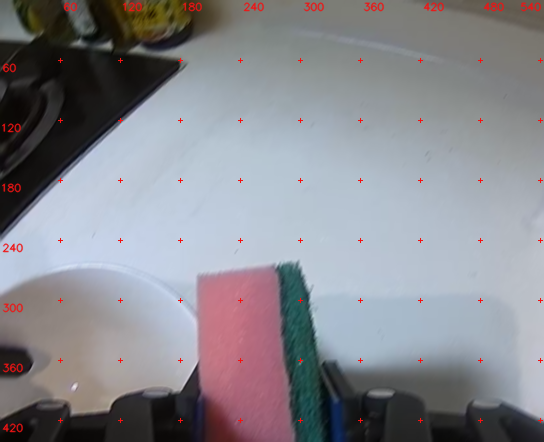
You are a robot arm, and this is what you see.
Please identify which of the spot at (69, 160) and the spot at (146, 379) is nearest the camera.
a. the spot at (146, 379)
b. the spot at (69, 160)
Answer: a
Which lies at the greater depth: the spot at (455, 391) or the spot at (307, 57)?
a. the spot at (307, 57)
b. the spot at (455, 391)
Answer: a
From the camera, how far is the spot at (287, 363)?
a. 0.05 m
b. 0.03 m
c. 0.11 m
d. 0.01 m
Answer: c
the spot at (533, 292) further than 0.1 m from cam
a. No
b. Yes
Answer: b
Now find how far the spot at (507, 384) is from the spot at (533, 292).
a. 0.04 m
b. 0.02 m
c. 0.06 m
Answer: c
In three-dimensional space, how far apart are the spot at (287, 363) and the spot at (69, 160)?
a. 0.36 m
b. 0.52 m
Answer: a
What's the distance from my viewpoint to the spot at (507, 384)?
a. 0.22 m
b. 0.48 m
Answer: a
